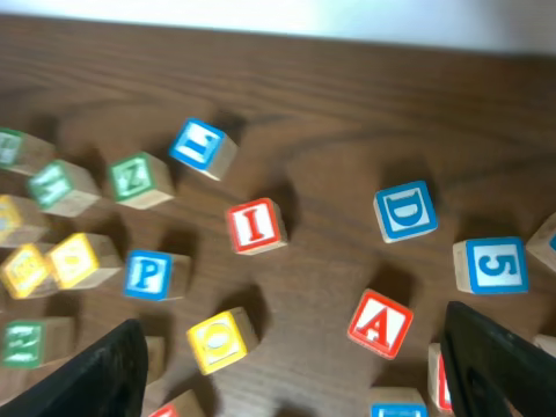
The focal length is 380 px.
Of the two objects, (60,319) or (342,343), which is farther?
(60,319)

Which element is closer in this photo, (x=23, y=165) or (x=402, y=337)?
(x=402, y=337)

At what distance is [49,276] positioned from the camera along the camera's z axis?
26.9cm

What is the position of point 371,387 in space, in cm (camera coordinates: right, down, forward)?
(5.9, 11.4, 23.8)

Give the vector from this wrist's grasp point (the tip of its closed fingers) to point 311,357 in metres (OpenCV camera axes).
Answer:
(0.021, 0.064, 0.154)

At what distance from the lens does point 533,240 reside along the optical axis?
225 millimetres

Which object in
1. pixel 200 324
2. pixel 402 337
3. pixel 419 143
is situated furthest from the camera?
pixel 419 143

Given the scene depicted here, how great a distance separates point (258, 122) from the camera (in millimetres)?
285

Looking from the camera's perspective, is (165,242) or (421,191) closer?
(421,191)

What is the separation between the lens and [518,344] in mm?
71

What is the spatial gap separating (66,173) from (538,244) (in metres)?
0.317

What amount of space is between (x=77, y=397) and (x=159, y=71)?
0.293m

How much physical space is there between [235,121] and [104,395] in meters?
0.238

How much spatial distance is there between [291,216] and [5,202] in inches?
8.46

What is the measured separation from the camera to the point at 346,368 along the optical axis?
24.3 centimetres

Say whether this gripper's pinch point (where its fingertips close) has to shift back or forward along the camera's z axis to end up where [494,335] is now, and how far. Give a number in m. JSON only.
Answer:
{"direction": "back", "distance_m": 0.020}

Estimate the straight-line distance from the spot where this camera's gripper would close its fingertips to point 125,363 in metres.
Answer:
0.037

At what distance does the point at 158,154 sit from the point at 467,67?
238 millimetres

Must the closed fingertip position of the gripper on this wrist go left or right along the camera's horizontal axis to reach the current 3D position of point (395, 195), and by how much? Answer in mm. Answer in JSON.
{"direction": "right", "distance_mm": 69}

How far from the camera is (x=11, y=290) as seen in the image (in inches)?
12.00

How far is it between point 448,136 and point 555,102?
7.1 cm

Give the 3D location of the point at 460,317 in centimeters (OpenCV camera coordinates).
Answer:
(4.2, 2.5, 8.5)

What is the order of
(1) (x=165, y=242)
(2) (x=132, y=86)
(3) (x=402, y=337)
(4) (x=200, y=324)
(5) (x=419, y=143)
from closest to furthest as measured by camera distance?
(3) (x=402, y=337) < (4) (x=200, y=324) < (5) (x=419, y=143) < (1) (x=165, y=242) < (2) (x=132, y=86)

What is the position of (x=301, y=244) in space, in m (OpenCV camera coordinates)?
(0.017, 0.025, 0.263)

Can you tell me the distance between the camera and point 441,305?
0.780 ft

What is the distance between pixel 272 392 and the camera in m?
0.250

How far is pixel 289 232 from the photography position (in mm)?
266
